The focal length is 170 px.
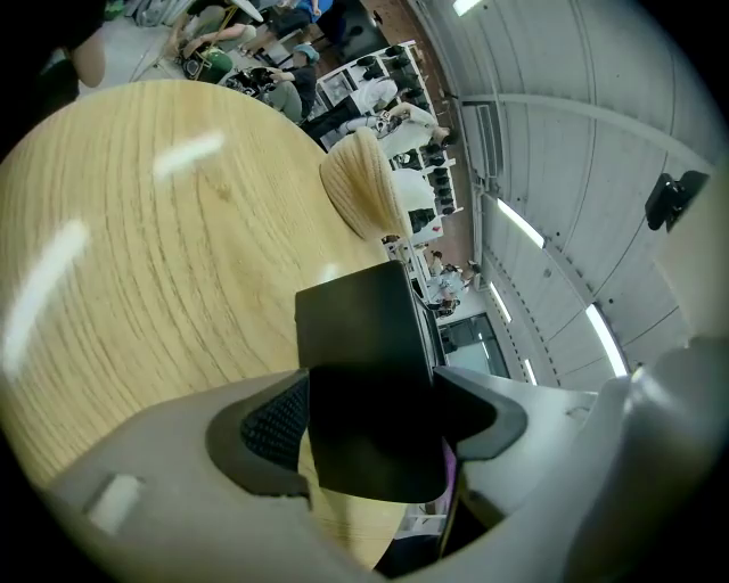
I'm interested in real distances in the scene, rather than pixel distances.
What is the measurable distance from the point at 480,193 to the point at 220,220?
4709 mm

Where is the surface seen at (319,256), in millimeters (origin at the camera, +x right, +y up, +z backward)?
(-49, 31, -173)

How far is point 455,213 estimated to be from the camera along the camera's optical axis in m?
4.109

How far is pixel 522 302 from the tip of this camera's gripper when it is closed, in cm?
521.3

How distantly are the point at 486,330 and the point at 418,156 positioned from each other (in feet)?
19.277

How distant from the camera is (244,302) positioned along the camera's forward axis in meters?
0.087

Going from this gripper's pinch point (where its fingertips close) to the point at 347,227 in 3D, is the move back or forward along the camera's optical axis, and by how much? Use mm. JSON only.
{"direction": "forward", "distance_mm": 165}

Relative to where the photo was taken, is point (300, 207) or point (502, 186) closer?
point (300, 207)

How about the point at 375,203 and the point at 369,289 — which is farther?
the point at 375,203

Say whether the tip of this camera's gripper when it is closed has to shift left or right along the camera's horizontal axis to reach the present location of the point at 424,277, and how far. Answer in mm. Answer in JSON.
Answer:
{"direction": "right", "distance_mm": 717}

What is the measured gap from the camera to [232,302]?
81 mm

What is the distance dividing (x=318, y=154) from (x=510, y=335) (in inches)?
262.68

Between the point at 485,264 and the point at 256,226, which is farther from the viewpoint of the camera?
the point at 485,264

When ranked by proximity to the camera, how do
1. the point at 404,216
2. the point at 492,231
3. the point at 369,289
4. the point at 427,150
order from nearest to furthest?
the point at 369,289
the point at 404,216
the point at 427,150
the point at 492,231

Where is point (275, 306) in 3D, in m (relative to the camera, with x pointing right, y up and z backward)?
(-0.061, -0.013, -0.106)

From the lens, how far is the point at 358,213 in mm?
257

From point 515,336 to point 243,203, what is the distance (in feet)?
21.026

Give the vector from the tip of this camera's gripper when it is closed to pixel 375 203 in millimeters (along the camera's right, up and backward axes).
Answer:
(4, 176, -127)

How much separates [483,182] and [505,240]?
1.530 meters

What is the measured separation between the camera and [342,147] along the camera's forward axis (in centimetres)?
19.7

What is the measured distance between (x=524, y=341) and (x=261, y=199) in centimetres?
593.5

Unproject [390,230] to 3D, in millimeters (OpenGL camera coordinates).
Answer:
(40, 99, -293)

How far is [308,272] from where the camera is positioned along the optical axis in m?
0.148

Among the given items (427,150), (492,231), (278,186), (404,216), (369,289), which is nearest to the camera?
(369,289)

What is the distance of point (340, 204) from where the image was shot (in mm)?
244

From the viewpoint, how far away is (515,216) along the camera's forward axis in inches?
89.10

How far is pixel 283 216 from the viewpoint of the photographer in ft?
0.444
